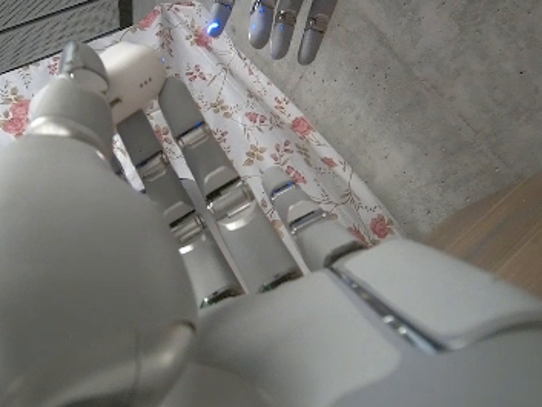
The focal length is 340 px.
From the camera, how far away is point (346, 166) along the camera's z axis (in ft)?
3.25

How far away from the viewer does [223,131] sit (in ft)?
2.96

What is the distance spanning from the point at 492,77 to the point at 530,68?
5.6cm

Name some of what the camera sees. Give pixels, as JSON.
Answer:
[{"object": "case", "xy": [131, 76]}]

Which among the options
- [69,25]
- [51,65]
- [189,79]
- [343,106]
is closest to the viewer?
[51,65]

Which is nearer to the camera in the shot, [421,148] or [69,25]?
[421,148]

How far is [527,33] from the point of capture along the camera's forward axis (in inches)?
28.20

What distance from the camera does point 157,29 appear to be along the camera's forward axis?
94.5cm

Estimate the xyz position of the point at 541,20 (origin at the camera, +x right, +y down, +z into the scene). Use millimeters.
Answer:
(419, -273, 698)

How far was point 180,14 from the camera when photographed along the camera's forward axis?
1022mm

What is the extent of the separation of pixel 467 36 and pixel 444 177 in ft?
0.94

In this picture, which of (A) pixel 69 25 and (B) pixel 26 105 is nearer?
(B) pixel 26 105

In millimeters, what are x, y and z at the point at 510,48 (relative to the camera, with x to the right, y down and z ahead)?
(402, -251, 741)

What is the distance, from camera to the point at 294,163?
0.91 meters

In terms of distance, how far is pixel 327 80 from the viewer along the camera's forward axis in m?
1.04

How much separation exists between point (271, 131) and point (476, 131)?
1.389ft

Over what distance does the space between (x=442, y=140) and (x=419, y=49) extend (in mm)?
193

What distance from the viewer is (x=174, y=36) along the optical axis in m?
0.98
